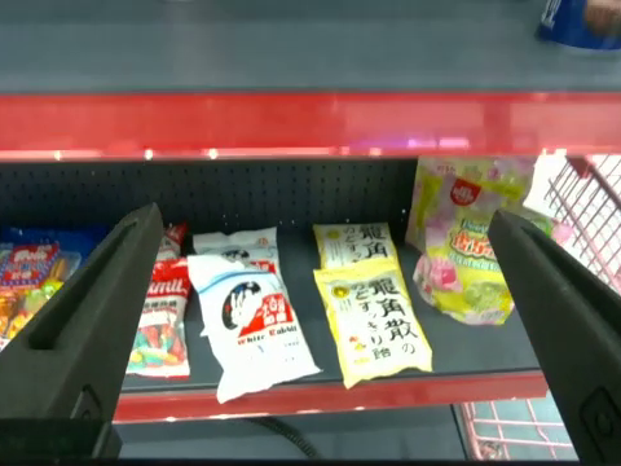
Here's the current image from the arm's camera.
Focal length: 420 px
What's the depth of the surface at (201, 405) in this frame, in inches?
18.5 in
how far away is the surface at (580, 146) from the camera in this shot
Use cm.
26.1 cm
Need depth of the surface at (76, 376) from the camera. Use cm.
7.6 cm
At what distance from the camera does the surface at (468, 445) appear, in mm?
742 mm
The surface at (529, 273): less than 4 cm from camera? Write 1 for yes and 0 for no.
0
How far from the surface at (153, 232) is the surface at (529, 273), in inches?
4.0 in
